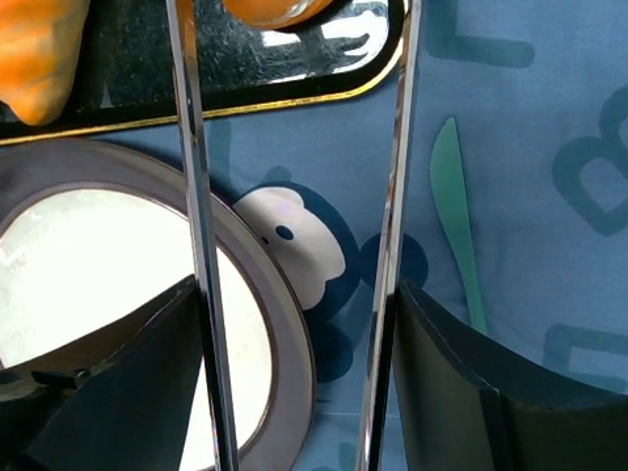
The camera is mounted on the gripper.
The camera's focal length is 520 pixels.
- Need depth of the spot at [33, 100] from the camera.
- Roughly 23.6 cm.
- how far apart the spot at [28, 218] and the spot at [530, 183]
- Roughly 24.8 cm.
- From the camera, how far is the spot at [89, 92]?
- Roughly 25.1 cm.
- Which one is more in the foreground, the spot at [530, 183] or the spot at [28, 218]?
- The spot at [530, 183].
